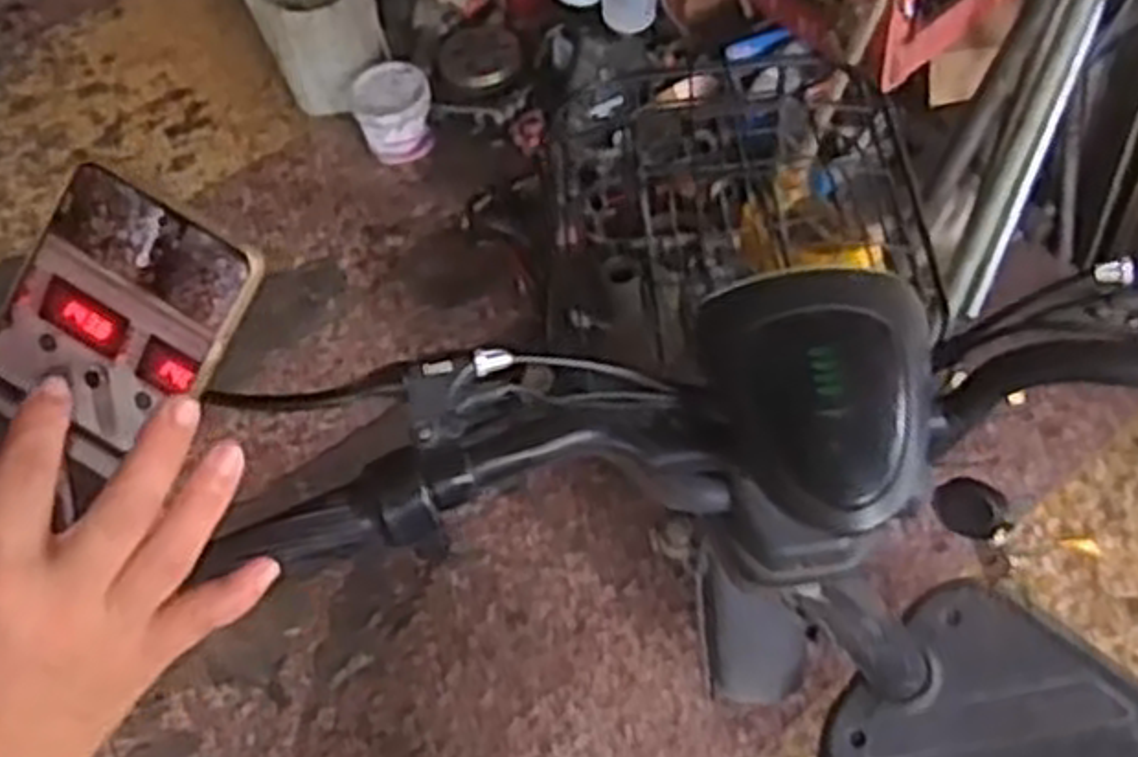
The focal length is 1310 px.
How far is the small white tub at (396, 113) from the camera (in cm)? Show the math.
Endpoints: (391, 60), (392, 167)
Real span ≈ 16.1 cm
Span in the image = √((392 - 391)² + (167 - 60)²) = 107 px
Depth = focal length · real span / span in the image = 1310 · 16.1 / 107 = 197.1 cm
